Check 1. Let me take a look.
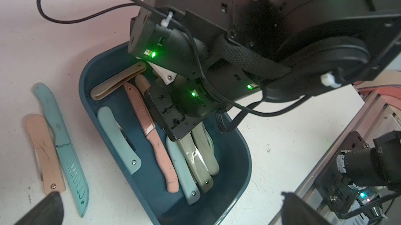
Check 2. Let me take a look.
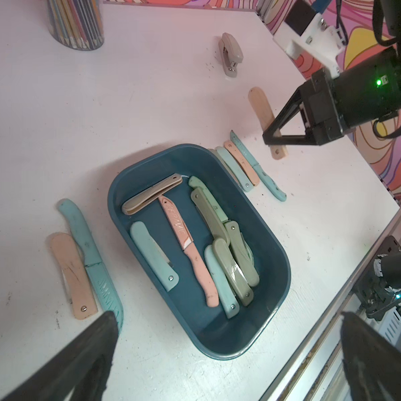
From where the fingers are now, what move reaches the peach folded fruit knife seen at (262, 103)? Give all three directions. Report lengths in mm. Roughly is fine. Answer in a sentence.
Measured from the fingertips in the gripper frame, the peach folded fruit knife seen at (262, 103) lies 51 mm to the right, 56 mm up and 267 mm forward.
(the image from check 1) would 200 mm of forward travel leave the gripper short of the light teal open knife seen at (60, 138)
no
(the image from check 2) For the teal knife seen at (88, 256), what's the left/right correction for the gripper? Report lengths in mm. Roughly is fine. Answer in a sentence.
To line the gripper up with the teal knife seen at (88, 256), it needs to move 162 mm to the left.
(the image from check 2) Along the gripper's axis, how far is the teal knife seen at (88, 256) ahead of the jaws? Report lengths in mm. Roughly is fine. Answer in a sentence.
Along where the gripper points, the separation between its tips and the teal knife seen at (88, 256) is 144 mm.
